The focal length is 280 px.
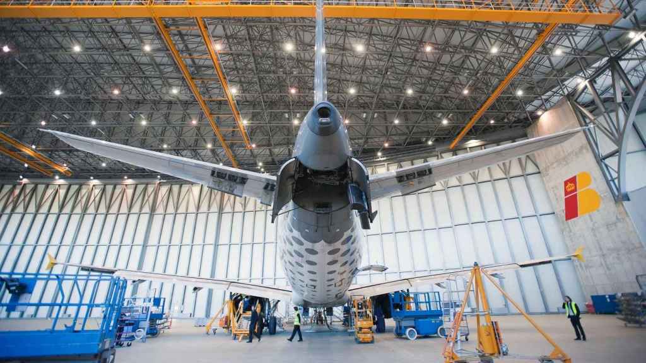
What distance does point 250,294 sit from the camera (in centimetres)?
1355

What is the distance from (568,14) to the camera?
14414 mm

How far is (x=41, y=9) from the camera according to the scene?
14.1 meters

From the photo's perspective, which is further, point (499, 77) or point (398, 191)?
point (499, 77)

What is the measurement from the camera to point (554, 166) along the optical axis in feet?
77.7

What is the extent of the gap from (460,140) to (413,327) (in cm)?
2295

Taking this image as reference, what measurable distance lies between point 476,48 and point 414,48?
4.76 m

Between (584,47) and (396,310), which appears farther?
(584,47)

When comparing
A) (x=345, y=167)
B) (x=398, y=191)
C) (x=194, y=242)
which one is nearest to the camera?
(x=345, y=167)

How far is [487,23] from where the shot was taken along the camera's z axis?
17.8m

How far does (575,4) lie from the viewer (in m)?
15.7

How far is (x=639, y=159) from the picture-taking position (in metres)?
19.5

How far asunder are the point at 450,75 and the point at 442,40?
10.0ft

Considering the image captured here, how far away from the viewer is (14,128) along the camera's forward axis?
26.2 metres

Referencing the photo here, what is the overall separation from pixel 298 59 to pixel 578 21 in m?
16.6

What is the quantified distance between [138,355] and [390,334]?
34.6ft

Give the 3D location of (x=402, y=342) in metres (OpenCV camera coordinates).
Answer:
(2.98, 6.01, 10.58)

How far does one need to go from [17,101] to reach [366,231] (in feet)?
109

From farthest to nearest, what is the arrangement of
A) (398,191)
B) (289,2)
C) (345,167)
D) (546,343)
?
(289,2) → (546,343) → (398,191) → (345,167)

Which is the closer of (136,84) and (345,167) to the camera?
(345,167)

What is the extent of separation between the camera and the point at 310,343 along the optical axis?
36.0 ft

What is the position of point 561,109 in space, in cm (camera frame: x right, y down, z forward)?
(1924, -577, 2286)

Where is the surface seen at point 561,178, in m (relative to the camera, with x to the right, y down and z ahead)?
(19.30, -0.28, 22.94)
